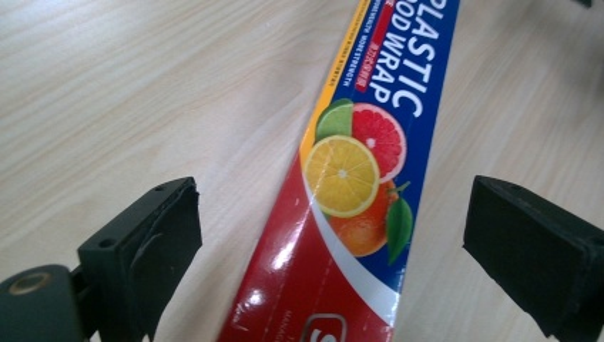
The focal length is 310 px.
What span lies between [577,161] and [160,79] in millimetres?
279

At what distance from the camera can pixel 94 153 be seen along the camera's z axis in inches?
5.70

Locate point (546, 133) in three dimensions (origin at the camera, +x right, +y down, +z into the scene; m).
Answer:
(0.176, -0.027, 0.219)

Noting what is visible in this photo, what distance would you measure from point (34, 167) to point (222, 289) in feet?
0.329

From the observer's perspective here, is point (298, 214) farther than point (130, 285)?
Yes

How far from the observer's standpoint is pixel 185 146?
0.156 metres

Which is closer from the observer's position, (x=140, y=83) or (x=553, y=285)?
(x=553, y=285)

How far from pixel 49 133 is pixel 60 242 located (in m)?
0.053

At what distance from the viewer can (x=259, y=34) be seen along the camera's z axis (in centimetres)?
19.4

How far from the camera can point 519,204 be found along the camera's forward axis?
0.238 feet

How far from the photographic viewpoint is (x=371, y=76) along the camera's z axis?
13.4 cm

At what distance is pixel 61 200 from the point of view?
13.4 centimetres

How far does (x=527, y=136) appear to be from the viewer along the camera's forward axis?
21.3cm

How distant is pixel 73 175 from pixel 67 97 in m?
0.043

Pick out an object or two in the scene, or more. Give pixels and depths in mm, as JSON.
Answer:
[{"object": "box", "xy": [348, 185], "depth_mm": 118}]

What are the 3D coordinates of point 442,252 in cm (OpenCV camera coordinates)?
(7.7, 4.5, 16.6)

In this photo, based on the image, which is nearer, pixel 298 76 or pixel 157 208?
pixel 157 208

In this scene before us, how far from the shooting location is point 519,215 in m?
0.072
